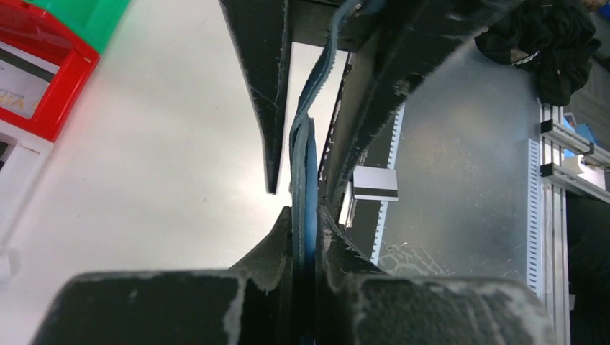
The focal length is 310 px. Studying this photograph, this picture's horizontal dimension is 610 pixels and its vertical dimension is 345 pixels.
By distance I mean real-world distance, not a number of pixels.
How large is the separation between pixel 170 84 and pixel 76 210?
195mm

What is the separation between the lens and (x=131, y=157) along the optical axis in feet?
1.269

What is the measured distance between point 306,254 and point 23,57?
0.459 metres

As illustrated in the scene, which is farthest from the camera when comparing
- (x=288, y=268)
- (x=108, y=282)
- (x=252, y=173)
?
(x=252, y=173)

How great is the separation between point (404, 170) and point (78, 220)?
474mm

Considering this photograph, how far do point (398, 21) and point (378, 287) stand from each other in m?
0.083

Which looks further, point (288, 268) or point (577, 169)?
point (577, 169)

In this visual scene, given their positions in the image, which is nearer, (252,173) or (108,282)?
(108,282)

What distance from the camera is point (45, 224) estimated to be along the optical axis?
0.339 meters

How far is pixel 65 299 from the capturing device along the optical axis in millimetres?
34

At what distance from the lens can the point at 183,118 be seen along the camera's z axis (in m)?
0.422

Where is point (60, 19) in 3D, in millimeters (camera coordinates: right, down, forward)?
(-267, -164, 329)

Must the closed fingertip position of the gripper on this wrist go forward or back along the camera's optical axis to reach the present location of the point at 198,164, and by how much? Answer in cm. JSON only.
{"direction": "forward", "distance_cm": 26.7}

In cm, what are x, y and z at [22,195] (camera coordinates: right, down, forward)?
(-29.4, 2.3, 31.6)

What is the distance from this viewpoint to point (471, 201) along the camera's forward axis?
58.6cm

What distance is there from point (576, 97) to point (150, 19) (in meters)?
3.115

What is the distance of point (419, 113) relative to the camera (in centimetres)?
58.9

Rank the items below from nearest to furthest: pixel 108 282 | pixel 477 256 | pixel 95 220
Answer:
pixel 108 282 < pixel 95 220 < pixel 477 256

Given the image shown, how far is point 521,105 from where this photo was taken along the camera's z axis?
72.0cm

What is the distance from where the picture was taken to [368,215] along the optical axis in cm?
49.3

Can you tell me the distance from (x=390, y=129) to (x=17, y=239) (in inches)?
20.80

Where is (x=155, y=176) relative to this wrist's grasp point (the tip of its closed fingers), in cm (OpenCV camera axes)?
(-19.4, -1.5, 24.3)

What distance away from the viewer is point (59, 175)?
0.354 metres

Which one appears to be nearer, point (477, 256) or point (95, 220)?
point (95, 220)

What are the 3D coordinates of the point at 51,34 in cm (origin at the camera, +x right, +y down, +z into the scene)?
(-28.5, -15.4, 34.0)

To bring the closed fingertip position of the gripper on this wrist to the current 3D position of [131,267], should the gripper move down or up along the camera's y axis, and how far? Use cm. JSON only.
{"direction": "down", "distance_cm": 9.1}

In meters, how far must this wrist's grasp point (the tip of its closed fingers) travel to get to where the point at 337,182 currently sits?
0.021
